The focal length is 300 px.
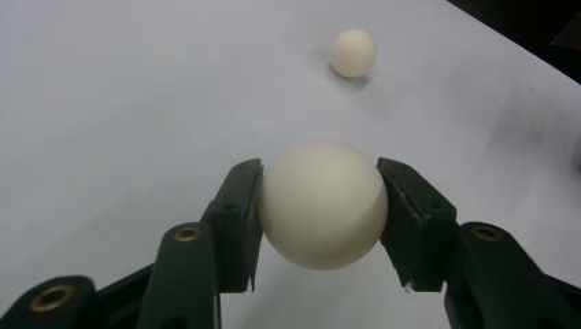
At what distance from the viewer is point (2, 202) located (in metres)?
0.151

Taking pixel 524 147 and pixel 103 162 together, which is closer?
pixel 103 162

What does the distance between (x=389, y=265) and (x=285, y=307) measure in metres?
0.071

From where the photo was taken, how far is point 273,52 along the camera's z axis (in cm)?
26.3

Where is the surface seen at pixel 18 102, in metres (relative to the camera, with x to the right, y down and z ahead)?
(-0.167, -0.038, 0.181)

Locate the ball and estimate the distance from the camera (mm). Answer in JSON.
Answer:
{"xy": [322, 204], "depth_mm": 70}

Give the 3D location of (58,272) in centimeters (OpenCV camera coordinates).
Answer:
(-11.1, 5.1, 14.1)

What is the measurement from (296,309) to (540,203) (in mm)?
229

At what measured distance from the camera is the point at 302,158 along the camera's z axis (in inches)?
3.01

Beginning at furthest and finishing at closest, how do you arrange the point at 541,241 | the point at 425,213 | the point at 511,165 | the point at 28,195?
the point at 511,165 → the point at 541,241 → the point at 28,195 → the point at 425,213

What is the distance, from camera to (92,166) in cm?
17.2

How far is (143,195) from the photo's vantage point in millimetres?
170

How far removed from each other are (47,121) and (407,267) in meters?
0.214

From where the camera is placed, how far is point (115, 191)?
0.550ft

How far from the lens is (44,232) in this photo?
148 mm

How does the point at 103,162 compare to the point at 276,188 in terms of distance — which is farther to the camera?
the point at 103,162

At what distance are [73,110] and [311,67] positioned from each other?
7.19 inches

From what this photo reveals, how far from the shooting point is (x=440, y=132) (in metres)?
0.262
